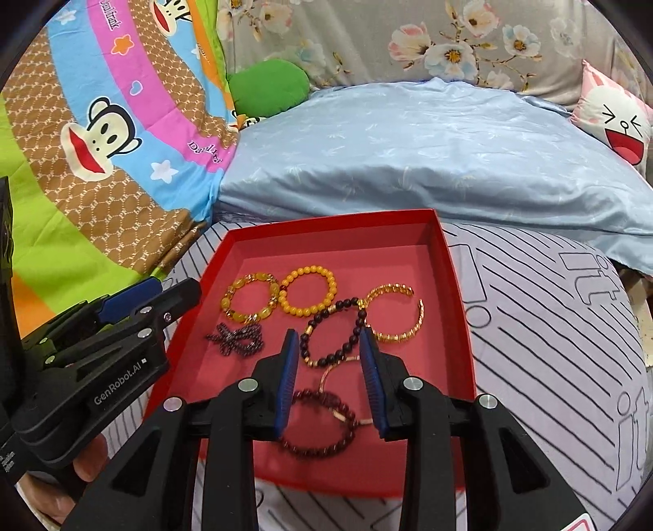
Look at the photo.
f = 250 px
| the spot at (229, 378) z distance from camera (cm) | 21.0 |
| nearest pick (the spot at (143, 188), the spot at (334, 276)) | spot at (334, 276) |
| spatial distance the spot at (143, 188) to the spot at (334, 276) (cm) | 40.7 |
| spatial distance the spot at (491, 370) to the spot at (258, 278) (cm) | 25.4 |
